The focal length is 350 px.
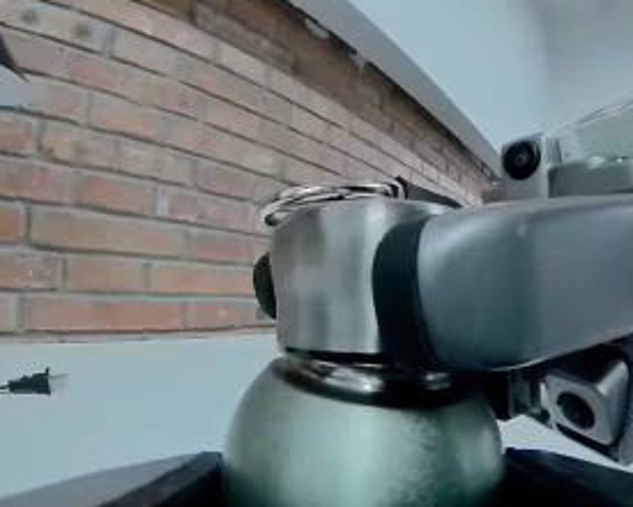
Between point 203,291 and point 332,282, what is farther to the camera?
point 203,291

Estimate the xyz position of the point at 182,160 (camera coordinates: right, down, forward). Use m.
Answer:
(-0.225, -0.157, 0.572)

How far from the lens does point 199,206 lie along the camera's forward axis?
0.59 meters

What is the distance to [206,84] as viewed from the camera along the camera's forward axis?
0.59 meters

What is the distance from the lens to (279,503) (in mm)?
76

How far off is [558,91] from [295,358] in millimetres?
3007

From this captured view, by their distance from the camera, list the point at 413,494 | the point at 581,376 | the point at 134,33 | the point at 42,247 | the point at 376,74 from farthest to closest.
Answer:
the point at 376,74
the point at 134,33
the point at 42,247
the point at 581,376
the point at 413,494

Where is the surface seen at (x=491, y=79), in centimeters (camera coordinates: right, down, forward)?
(67.1, -70.7, 120.5)

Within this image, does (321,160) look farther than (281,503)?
Yes

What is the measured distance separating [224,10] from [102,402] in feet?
2.22

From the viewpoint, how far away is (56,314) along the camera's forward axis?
437 millimetres

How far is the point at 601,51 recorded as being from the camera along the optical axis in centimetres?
193.8

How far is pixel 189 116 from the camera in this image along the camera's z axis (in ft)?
1.89

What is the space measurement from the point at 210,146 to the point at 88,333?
0.36 meters

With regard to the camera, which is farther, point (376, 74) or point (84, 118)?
point (376, 74)

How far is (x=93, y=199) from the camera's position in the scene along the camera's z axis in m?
0.47

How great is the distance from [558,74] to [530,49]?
712mm

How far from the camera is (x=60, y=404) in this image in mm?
250

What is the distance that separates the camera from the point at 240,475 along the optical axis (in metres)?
0.09

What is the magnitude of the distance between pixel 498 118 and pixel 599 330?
58.25 inches

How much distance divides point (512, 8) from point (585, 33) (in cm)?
125.5

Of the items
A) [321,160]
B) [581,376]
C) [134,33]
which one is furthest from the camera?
[321,160]

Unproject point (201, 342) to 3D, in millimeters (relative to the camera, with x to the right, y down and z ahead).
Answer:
(-193, 144, 560)
